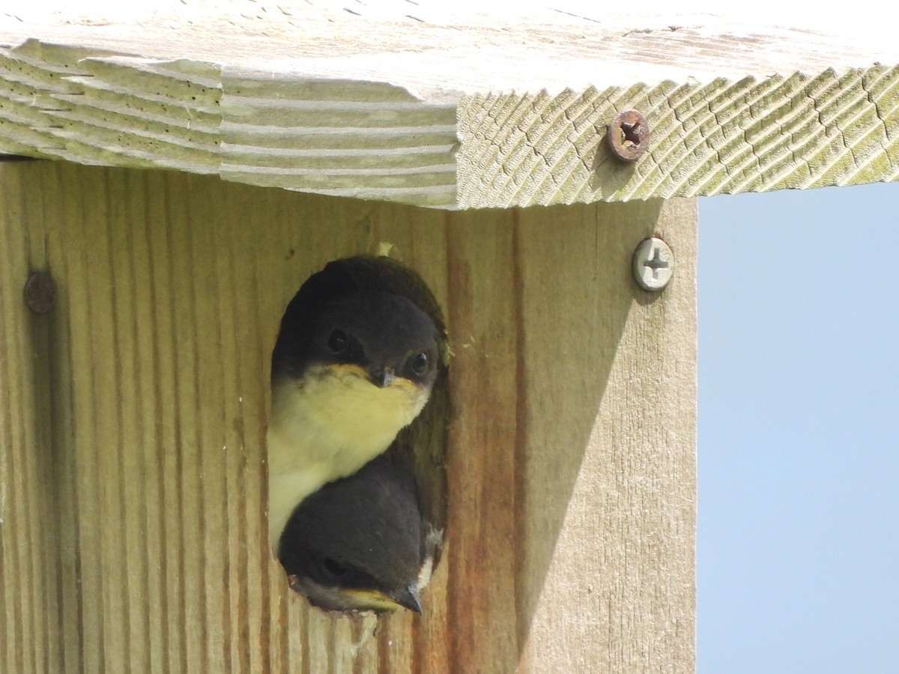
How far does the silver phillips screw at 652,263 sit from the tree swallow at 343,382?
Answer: Around 65 millimetres
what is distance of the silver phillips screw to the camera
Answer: Around 345 millimetres
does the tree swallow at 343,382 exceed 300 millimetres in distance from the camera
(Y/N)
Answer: Y
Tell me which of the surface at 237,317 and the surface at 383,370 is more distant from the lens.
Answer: The surface at 383,370
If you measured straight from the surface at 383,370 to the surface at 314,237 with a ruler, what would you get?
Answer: Around 58 millimetres
